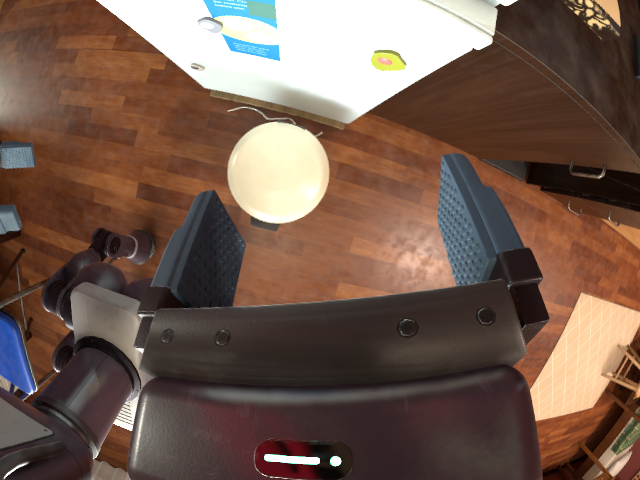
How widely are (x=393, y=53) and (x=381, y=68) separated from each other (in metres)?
0.062

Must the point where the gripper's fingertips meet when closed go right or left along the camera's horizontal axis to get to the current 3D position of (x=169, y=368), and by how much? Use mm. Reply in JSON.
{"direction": "left", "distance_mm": 43}

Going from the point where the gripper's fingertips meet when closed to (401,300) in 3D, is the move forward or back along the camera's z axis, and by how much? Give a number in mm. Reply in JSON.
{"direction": "back", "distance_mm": 65}

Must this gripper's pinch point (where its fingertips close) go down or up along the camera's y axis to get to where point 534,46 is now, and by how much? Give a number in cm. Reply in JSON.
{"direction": "up", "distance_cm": 23.9}

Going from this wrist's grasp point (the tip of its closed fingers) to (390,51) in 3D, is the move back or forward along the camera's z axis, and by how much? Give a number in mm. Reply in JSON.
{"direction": "forward", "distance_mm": 200}

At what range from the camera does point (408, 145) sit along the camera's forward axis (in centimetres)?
107.7

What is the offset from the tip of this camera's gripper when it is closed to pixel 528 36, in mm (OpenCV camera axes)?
(268, -251, 134)

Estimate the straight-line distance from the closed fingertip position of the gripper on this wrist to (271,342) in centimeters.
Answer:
7.8

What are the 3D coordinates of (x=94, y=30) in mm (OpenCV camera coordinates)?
(-964, -895, 810)

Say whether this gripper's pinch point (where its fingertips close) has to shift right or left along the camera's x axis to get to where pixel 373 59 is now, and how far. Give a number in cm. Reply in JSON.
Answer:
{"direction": "right", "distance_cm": 7.0}

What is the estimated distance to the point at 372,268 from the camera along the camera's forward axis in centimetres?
118.7

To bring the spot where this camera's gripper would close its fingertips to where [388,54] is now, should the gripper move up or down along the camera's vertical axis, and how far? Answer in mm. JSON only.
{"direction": "up", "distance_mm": 225}

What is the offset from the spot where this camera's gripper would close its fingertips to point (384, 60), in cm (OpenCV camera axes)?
(8.3, -22.8, 22.3)

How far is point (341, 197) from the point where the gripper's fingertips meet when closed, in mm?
987

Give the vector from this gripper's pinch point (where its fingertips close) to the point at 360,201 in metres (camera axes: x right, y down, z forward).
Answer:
(0.146, -0.128, 0.984)

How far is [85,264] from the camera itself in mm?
651

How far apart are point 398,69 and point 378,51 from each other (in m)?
0.048

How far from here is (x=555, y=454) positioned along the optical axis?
2017mm

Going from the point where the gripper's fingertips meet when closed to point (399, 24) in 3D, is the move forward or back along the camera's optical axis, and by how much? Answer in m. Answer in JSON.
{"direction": "forward", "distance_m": 0.131}

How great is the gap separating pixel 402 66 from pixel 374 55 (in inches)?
1.65
